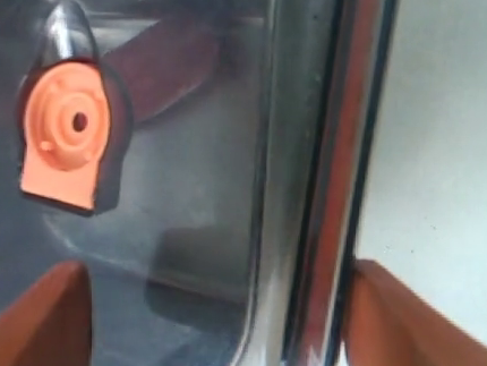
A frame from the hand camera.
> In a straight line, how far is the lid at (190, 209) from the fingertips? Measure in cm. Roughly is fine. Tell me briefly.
About 9 cm.
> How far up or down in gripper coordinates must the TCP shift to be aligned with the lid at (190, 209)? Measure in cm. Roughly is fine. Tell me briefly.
Go 2 cm down.
